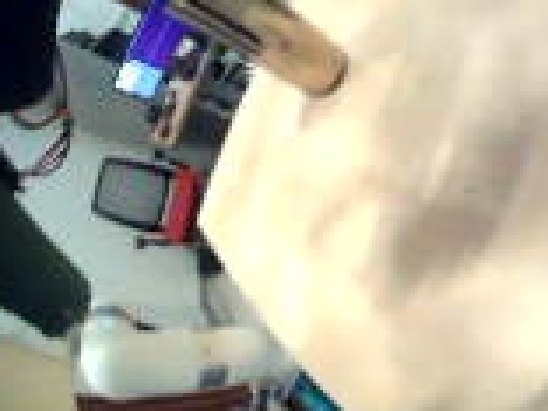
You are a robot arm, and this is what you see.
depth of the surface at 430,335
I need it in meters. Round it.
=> 0.2 m
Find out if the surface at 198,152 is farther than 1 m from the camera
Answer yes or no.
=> Yes
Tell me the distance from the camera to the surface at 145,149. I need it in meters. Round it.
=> 2.5 m
